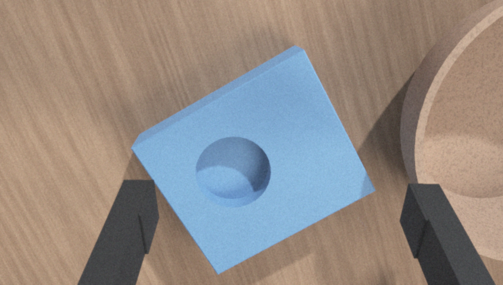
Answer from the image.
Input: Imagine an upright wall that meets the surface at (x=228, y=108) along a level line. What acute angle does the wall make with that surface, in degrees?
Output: 90°
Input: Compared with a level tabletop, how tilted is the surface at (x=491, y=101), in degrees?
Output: 0°
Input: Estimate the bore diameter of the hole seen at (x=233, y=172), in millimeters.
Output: 26 mm
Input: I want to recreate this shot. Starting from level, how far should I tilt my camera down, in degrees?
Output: 73°
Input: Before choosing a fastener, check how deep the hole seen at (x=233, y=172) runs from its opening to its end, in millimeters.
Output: 7 mm
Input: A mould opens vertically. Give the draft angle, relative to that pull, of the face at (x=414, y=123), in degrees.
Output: 1°
